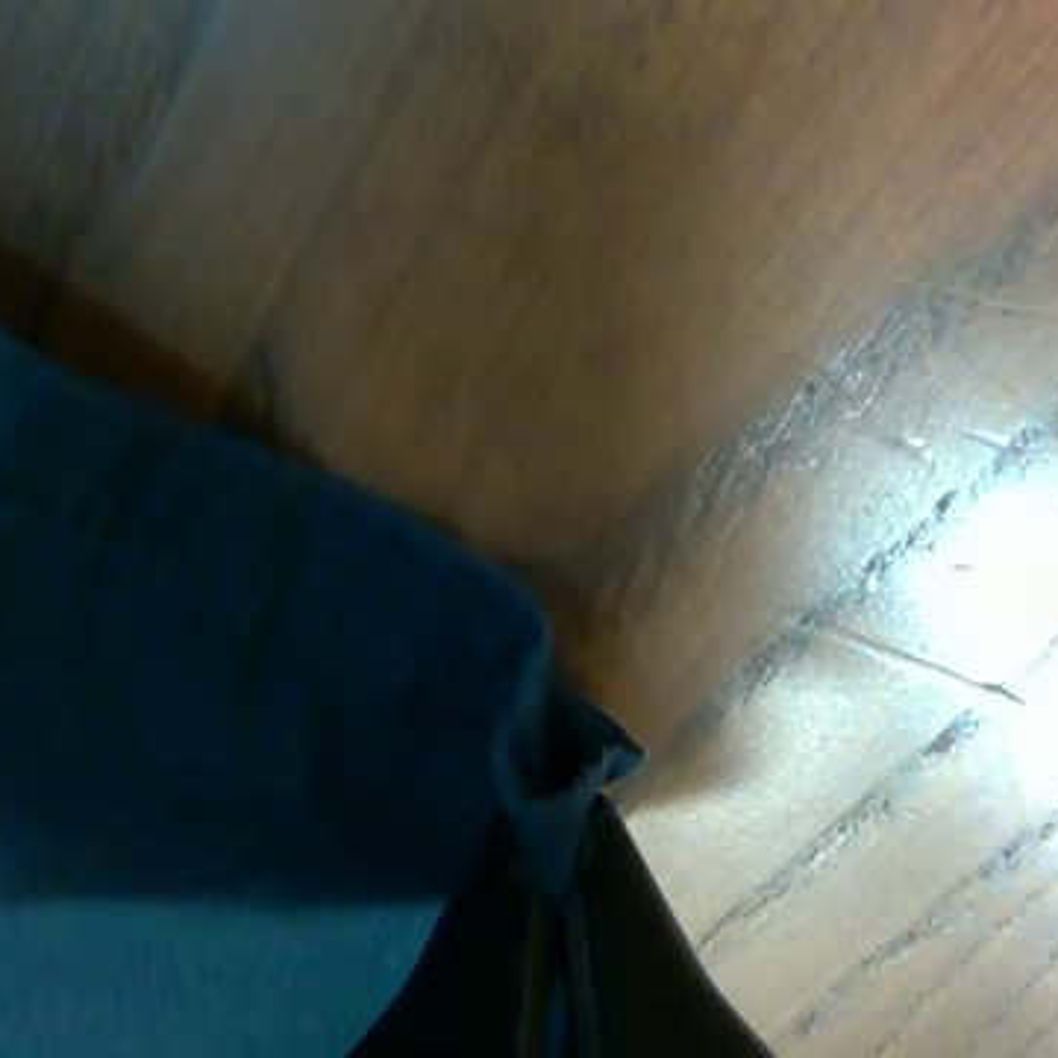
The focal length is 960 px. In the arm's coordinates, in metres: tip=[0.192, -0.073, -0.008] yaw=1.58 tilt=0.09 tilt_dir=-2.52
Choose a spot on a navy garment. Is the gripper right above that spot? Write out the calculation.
Navy garment: pixel (95, 724)
Spot straight below the gripper: (549, 831)
Error right in the image ≈ -0.048 m
Error up in the image ≈ 0.011 m
Image right, in the arm's axes = (cos(yaw), sin(yaw)) = (cos(1.58), sin(1.58)) = (-0.009, 1.000)
Image up, in the arm's axes = (-sin(yaw), cos(yaw)) = (-1.000, -0.009)
Move = error right × image right + error up × image up = -0.048 × (-0.009, 1.000) + 0.011 × (-1.000, -0.009) = (-0.011, -0.048) m
Target = tip + move = (0.192, -0.073) + (-0.011, -0.048) = (0.181, -0.121) m
Distance to move = √((-0.011)² + (-0.048)²) = 0.049 m
Lined up (within 0.02 m)? 0.049 ≥ 0.02, so no
